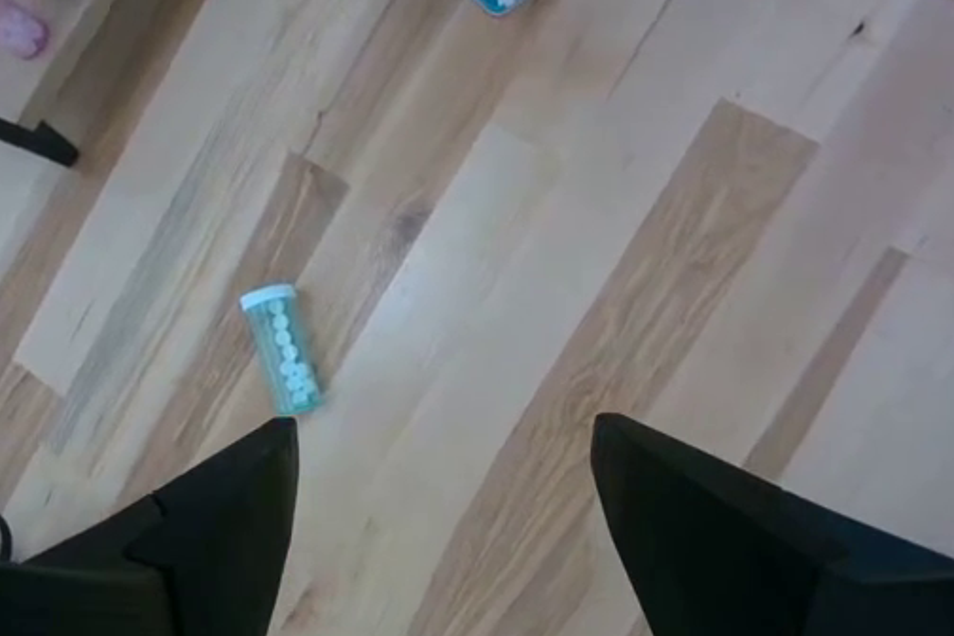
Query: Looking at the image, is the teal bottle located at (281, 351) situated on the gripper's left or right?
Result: left
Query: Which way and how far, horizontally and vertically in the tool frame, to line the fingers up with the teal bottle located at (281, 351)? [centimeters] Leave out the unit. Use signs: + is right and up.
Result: (-6.4, -5.5)
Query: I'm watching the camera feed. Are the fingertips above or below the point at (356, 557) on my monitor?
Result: above
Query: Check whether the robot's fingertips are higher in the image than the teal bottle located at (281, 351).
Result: no
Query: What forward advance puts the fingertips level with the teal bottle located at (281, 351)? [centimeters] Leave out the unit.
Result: 18.8
